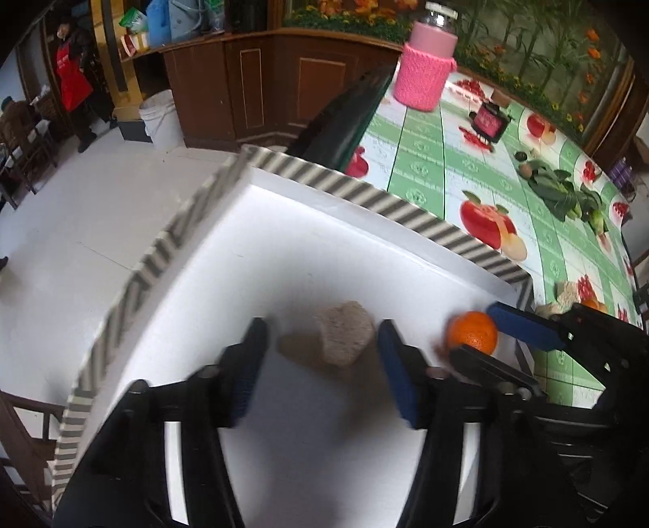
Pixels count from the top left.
[request] Could you estimate how far pixel 462,245 is from the camera? [metres] Answer in JSON.
[reply] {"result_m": 0.149}
[request] Could you estimate how far pixel 343,267 is from the camera? [metres] Answer in JSON.
[reply] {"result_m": 0.157}
[request] Could you estimate how far the rough brown fruit at 345,339 is from the camera? [metres] Answer in JSON.
[reply] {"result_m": 0.124}
